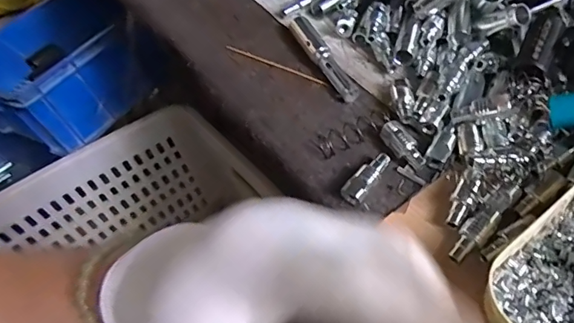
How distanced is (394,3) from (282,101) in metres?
0.164

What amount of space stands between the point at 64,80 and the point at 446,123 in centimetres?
68.2

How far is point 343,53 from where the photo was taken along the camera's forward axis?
51.7 cm

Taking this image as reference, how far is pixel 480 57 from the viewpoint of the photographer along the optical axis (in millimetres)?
441

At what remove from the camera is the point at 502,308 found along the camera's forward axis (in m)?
0.278

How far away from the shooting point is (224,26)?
0.586m

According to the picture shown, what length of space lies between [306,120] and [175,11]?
27.1cm

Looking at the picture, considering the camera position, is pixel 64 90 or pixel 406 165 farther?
pixel 64 90

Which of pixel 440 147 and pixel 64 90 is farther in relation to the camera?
pixel 64 90

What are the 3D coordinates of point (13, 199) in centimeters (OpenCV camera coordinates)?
(-43.0, 5.9, 83.9)

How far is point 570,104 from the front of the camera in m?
0.363

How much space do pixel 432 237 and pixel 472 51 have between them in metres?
0.211

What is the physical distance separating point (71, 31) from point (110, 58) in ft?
0.874

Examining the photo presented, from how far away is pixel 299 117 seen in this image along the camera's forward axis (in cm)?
46.1

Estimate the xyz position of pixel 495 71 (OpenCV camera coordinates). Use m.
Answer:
(0.207, -0.089, 0.436)

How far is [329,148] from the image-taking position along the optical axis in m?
0.423

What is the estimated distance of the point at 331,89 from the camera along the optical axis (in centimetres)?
47.4

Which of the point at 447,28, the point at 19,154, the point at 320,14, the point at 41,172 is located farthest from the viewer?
the point at 19,154

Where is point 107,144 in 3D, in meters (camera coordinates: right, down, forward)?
(-0.299, -0.031, 0.860)

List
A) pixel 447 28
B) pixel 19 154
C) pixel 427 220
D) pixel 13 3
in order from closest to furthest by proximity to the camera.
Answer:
pixel 427 220 < pixel 447 28 < pixel 19 154 < pixel 13 3

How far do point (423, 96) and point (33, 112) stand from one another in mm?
678

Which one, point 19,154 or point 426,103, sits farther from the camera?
point 19,154

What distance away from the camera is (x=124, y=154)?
34.78 inches
